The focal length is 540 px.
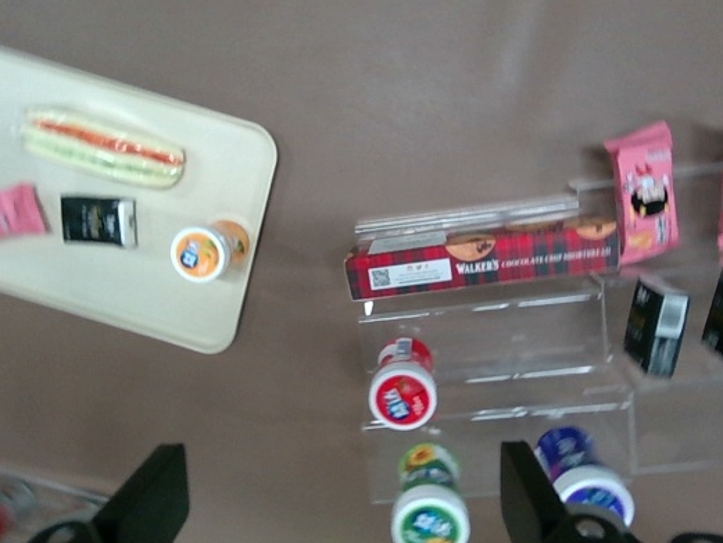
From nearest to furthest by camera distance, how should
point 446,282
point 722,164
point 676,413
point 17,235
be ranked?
1. point 446,282
2. point 722,164
3. point 676,413
4. point 17,235

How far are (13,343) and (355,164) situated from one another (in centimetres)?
47.3

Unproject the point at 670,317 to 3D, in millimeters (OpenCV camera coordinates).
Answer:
(251, 37, 423)

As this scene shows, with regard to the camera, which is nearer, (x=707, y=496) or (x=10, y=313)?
(x=707, y=496)

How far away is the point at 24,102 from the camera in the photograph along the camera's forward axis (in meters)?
0.600

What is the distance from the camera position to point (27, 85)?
59.6 centimetres

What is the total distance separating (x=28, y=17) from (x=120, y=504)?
25.56 inches

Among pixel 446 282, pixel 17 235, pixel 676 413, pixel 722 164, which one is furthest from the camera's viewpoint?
pixel 17 235

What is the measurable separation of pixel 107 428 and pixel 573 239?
586 mm

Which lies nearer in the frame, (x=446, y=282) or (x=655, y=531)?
(x=446, y=282)

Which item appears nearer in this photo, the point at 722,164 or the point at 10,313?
the point at 722,164

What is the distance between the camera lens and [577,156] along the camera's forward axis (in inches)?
21.45

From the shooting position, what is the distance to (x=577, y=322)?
1.861ft

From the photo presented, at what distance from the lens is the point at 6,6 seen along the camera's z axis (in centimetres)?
58.2

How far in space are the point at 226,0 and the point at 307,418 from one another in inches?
18.52

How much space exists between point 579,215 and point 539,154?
0.077 meters

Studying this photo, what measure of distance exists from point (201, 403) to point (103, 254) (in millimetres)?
209

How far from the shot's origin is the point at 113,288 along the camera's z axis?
63.2cm

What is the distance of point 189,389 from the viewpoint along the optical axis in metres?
0.649

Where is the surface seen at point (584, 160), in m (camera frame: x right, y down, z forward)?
(0.233, -0.116, 0.545)

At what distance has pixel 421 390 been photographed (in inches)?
17.04

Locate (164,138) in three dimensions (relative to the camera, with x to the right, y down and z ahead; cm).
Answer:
(-21.5, -14.6, 59.0)

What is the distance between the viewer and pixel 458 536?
1.273 ft
